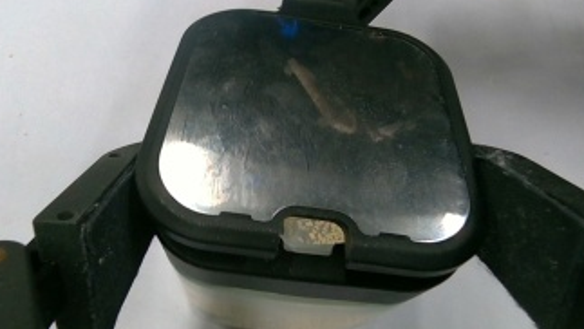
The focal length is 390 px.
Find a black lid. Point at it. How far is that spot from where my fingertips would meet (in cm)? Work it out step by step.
Where the fingertips would meet: at (302, 166), depth ~ 11.2 cm
Black lid: at (306, 147), depth ~ 8.3 cm
Forward = object depth - fingertip depth = 8.3 - 11.2 = -2.9 cm
Right of the fingertips ~ -0.2 cm
Down from the fingertips ~ -0.4 cm
Straight-line distance = sqrt(forward**2 + right**2 + down**2) = sqrt((-2.9)**2 + (-0.2)**2 + (-0.4)**2) = 2.9 cm
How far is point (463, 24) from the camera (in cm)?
25.2
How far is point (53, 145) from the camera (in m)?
0.188
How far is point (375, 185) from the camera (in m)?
0.080
